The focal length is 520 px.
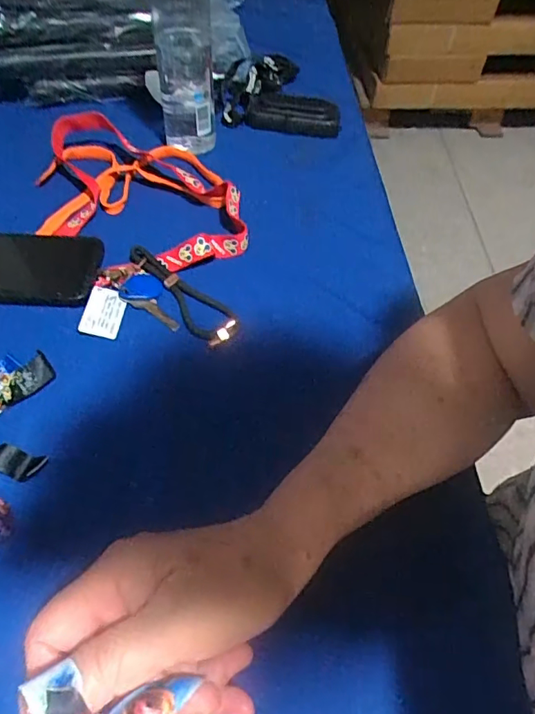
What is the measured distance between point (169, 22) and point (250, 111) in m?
0.140

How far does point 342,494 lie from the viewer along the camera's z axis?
276 mm

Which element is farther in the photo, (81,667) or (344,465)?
(344,465)

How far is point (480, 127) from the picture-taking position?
7.072 ft

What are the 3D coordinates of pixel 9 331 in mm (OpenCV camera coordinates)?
(-211, -21, 422)

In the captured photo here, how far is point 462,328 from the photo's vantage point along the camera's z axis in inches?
13.55

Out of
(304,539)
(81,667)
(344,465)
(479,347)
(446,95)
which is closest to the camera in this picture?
(81,667)

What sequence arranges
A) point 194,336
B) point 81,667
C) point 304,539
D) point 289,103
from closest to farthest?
point 81,667 → point 304,539 → point 194,336 → point 289,103

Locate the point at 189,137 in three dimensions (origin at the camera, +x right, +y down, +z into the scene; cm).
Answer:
(-8.9, -24.8, 58.4)

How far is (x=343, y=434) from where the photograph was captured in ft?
1.000

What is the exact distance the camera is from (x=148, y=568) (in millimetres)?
231

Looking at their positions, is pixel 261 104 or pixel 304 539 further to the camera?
pixel 261 104

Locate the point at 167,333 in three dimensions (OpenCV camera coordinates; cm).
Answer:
(-8.3, -2.0, 42.9)

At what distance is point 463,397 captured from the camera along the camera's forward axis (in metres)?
0.317

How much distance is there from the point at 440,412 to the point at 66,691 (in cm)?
23.4

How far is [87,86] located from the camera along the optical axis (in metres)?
0.625

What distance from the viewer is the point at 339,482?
0.910 ft

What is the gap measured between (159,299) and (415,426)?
9.73 inches

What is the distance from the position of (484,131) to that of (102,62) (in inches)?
80.38

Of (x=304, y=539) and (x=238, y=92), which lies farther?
(x=238, y=92)

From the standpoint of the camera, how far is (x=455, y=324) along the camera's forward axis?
0.348 meters

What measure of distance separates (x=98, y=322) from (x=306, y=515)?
25.3cm

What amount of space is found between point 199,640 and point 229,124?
572 mm
